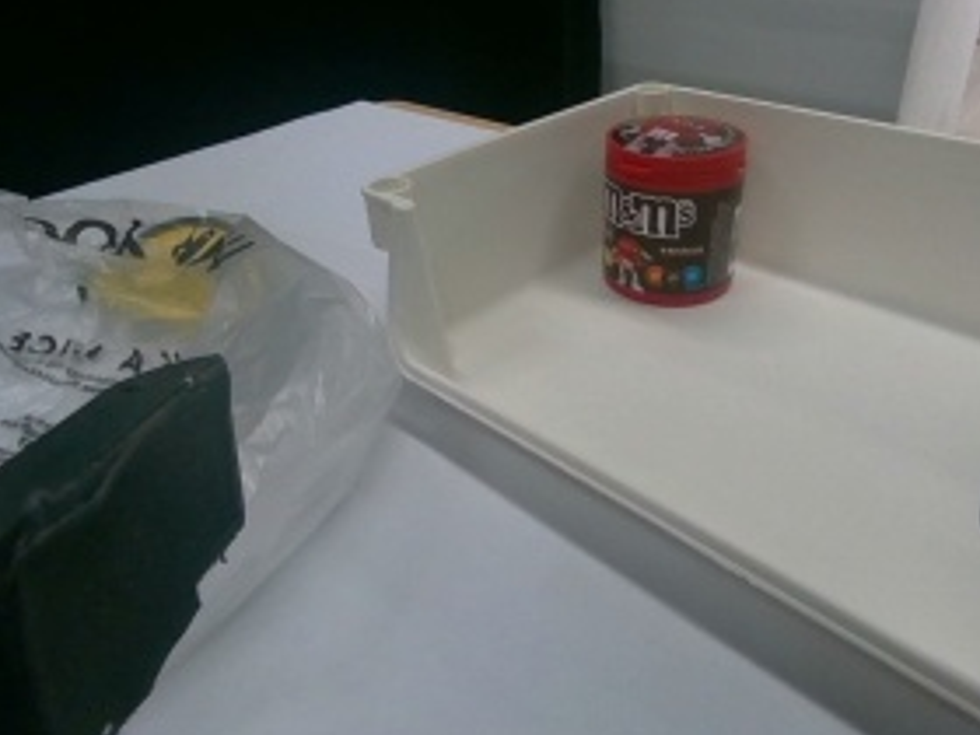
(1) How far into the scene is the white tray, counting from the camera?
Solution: Approximately 293 mm.
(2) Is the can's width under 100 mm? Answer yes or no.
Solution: Yes.
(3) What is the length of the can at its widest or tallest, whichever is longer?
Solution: Approximately 87 mm.
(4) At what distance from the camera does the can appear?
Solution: Approximately 326 mm.
